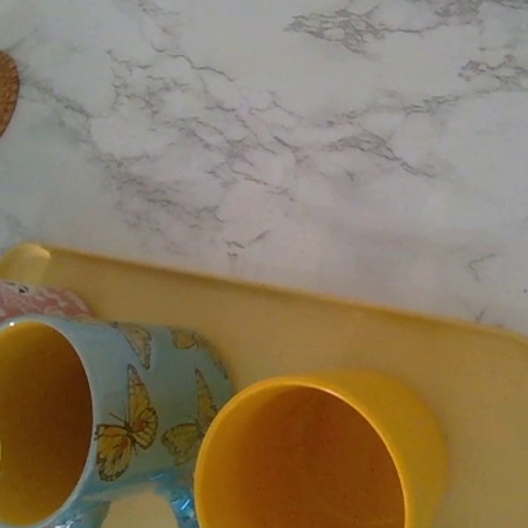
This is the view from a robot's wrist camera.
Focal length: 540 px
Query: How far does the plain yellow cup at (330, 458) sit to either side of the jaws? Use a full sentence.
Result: With respect to the gripper tips, the lateral displacement of the plain yellow cup at (330, 458) is 33 mm right.
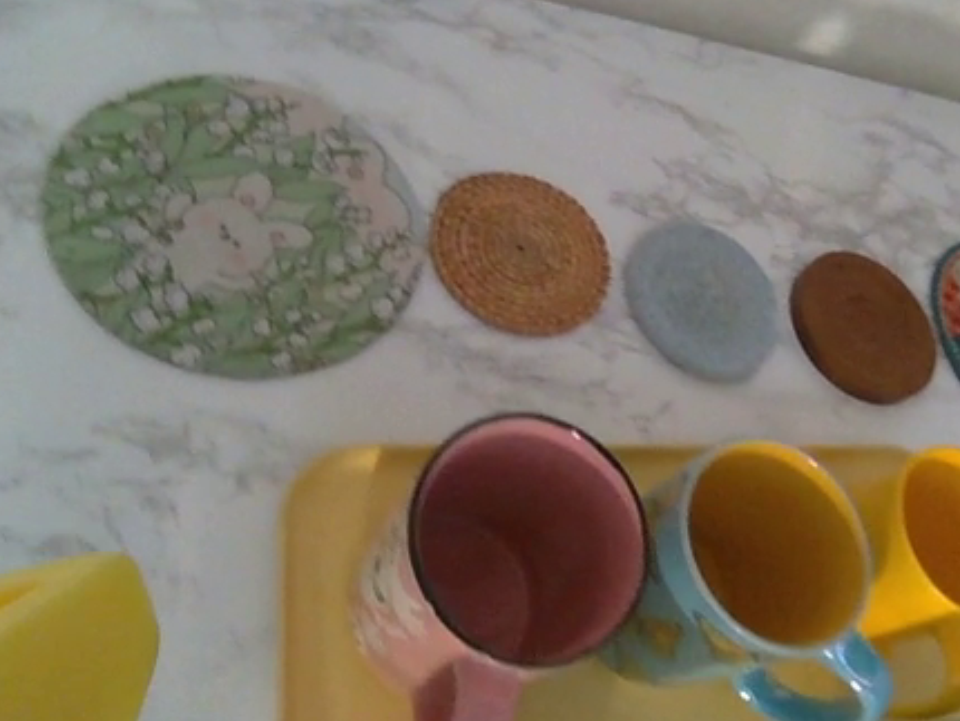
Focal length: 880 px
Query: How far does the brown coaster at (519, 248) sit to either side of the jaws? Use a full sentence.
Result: With respect to the gripper tips, the lateral displacement of the brown coaster at (519, 248) is 44 mm left.
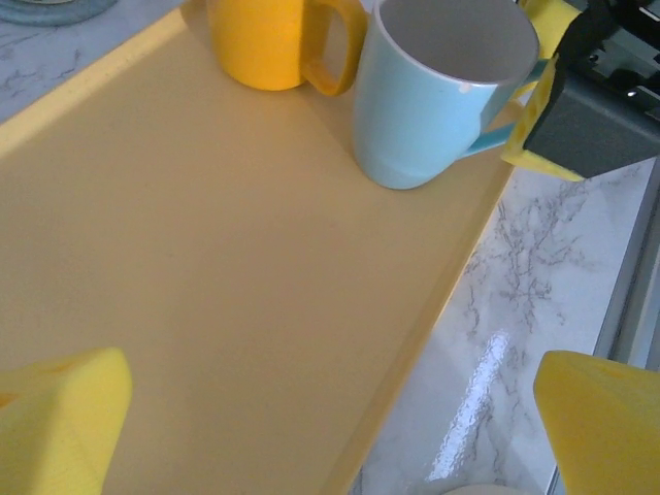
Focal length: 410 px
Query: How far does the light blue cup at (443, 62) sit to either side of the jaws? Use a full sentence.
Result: With respect to the gripper tips, the lateral displacement of the light blue cup at (443, 62) is 60 mm right.
